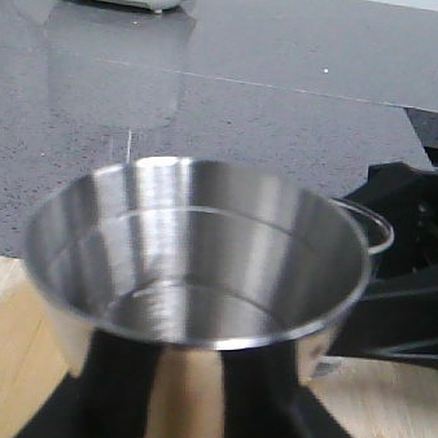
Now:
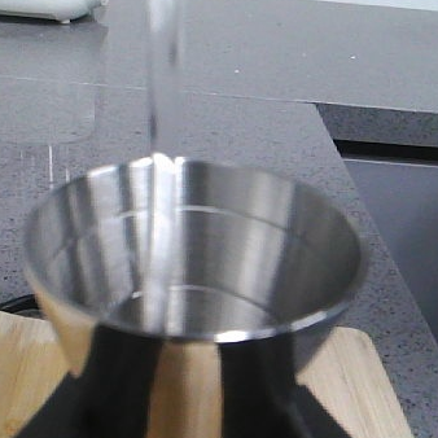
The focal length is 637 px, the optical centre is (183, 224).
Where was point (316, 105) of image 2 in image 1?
[406, 110]
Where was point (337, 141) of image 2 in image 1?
[427, 148]
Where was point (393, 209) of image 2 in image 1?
out of view
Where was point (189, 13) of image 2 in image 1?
[277, 11]
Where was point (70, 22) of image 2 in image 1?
[163, 12]
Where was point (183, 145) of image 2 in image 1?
[272, 138]
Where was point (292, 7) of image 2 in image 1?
[380, 11]
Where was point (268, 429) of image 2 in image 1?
on the gripper
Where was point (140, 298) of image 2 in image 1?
moved
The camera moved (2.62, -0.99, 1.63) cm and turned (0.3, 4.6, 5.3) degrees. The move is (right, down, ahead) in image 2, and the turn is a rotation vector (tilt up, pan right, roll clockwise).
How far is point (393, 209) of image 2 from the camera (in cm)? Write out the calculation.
Match in image 1: out of view, so can't triangulate
Estimated depth: about 73.5 cm
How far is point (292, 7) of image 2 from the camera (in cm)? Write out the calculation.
Match in image 1: (380, 11)
Lens distortion: small
Without the rotation = (380, 11) rotated by (-0.3, -4.6, -5.3) degrees = (305, 4)
Disparity in x = 305 - 292 = 13 px
Pixels from centre = 305 - 183 = 122 px
Depth = (focal length * move right - pixels from centre * move ahead) / disparity = (637 * 2.62 - 122 * 1.63) / 13 = (1668.94 - 198.86) / 13 = 1470.08 / 13 = 113.1 cm
